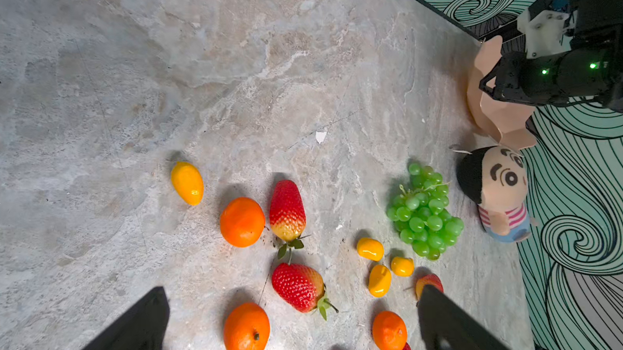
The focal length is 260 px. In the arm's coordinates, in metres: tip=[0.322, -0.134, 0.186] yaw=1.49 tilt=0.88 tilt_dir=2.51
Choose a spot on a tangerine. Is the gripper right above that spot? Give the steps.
Tangerine: pixel (246, 324)
Where the gripper would land: (192, 248)
Error right in the image ≈ 0.046 m
Error up in the image ≈ -0.060 m
Image right, in the arm's axes = (cos(yaw), sin(yaw)) = (cos(1.49), sin(1.49)) = (0.081, 0.997)
Image up, in the arm's axes = (-sin(yaw), cos(yaw)) = (-0.997, 0.081)
Move = error right × image right + error up × image up = 0.046 × (0.081, 0.997) + (-0.060) × (-0.997, 0.081) = (0.064, 0.041) m
Target = tip + move = (0.322, -0.134) + (0.064, 0.041) = (0.386, -0.093) m
Distance to move = √(0.064² + 0.041²) = 0.076 m
Lined up (within 0.02 m)? 0.076 ≥ 0.02, so no
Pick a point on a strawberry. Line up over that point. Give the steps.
Strawberry: pixel (298, 284)
Where the gripper would land: (192, 248)
Error right in the image ≈ 0.099 m
Error up in the image ≈ -0.036 m
Image right, in the arm's axes = (cos(yaw), sin(yaw)) = (cos(1.49), sin(1.49)) = (0.081, 0.997)
Image up, in the arm's axes = (-sin(yaw), cos(yaw)) = (-0.997, 0.081)
Move = error right × image right + error up × image up = 0.099 × (0.081, 0.997) + (-0.036) × (-0.997, 0.081) = (0.044, 0.096) m
Target = tip + move = (0.322, -0.134) + (0.044, 0.096) = (0.366, -0.038) m
Distance to move = √(0.044² + 0.096²) = 0.106 m
Already lined up (within 0.02 m)? 0.106 ≥ 0.02, so no
